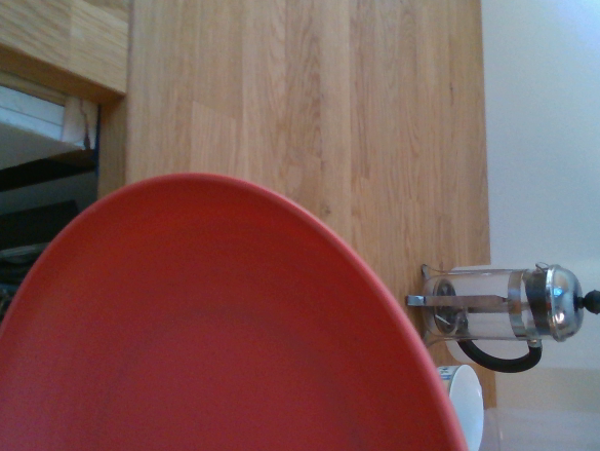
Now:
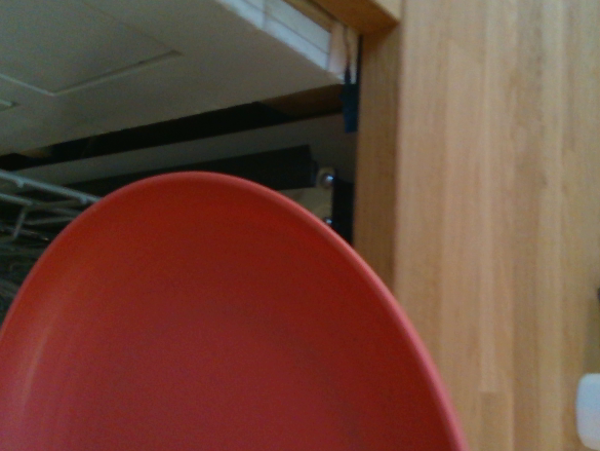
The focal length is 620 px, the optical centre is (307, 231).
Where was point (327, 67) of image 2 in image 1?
[61, 137]
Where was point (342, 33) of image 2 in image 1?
[77, 105]
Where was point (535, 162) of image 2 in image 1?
[315, 195]
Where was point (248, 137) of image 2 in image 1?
[34, 189]
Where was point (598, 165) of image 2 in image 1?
[403, 186]
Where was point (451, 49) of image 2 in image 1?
[195, 110]
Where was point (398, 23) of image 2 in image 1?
[124, 95]
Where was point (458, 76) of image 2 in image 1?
[205, 133]
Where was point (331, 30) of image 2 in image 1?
[65, 104]
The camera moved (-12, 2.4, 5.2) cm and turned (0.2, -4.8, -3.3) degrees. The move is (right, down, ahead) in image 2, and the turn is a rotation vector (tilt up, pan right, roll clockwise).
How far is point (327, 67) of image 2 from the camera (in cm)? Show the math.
Same point in image 1: (61, 137)
Lens distortion: small
With the camera's turn undone = (61, 137) rotated by (-0.2, 4.8, 3.3) degrees = (125, 130)
Parallax in x = 125 − 327 = -202 px
Pixels from centre = 125 − 307 = -182 px
Depth = (focal length × move right − pixels from centre × move ahead) ÷ parallax = (620 × (-12) − (-182) × 5.2) ÷ (-202) = (-7440 − (-946.4)) ÷ (-202) = -6493.6 ÷ (-202) = 32.1 cm
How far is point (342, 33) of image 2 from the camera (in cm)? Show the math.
Same point in image 1: (77, 105)
Lens distortion: small
With the camera's turn undone = (77, 105) rotated by (-0.2, 4.8, 3.3) degrees = (142, 99)
Parallax in x = 142 − 342 = -200 px
Pixels from centre = 142 − 307 = -165 px
Depth = (focal length × move right − pixels from centre × move ahead) ÷ parallax = (620 × (-12) − (-165) × 5.2) ÷ (-200) = (-7440 − (-858)) ÷ (-200) = -6582 ÷ (-200) = 32.9 cm
